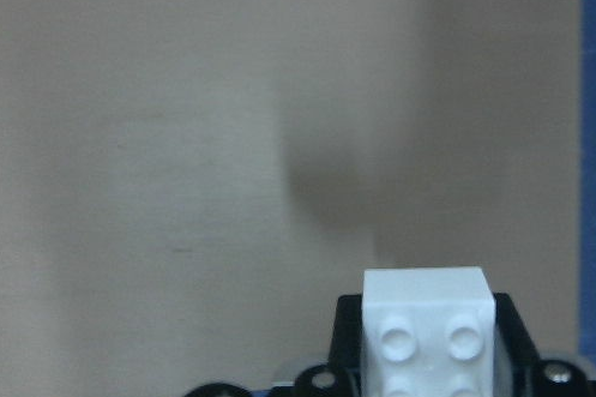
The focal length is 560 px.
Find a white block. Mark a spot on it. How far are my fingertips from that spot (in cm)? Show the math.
Where the fingertips would meet: at (422, 328), depth: about 16.0 cm
White block: at (428, 318), depth: about 13.8 cm
Forward = object depth - fingertip depth = 13.8 - 16.0 = -2.2 cm
Right of the fingertips: about 0.0 cm
Down from the fingertips: about -1.1 cm
Total distance = sqrt(forward^2 + right^2 + down^2) = sqrt((-2.2)^2 + 0.0^2 + (-1.1)^2) = 2.5 cm
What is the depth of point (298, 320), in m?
0.213
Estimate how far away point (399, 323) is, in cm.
13.7
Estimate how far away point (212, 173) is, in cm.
20.4
